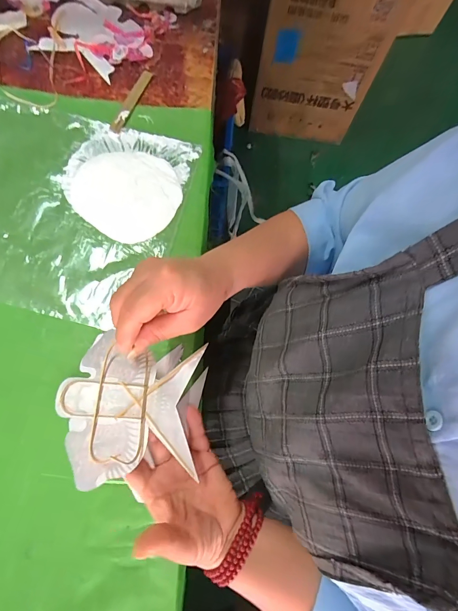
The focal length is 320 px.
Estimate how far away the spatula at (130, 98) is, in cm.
46.3
